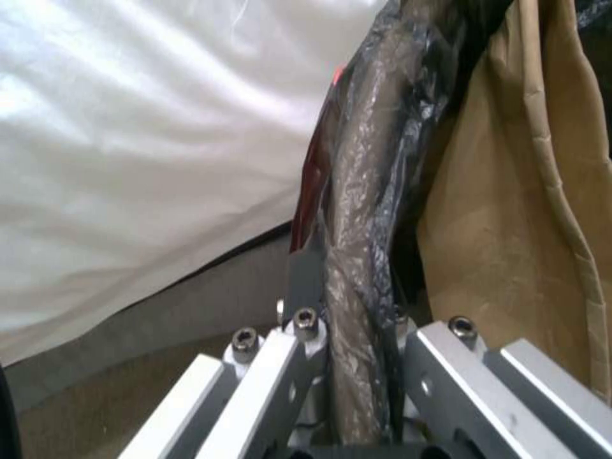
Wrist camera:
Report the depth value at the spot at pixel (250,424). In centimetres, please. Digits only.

7.1

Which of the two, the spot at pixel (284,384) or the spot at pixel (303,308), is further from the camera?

spot at pixel (303,308)

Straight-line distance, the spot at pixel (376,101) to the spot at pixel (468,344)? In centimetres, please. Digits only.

7.2

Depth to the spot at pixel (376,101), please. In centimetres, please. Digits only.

11.9

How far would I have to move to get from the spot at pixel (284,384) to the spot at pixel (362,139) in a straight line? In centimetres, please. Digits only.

7.2

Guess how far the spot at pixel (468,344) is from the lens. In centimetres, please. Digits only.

9.3

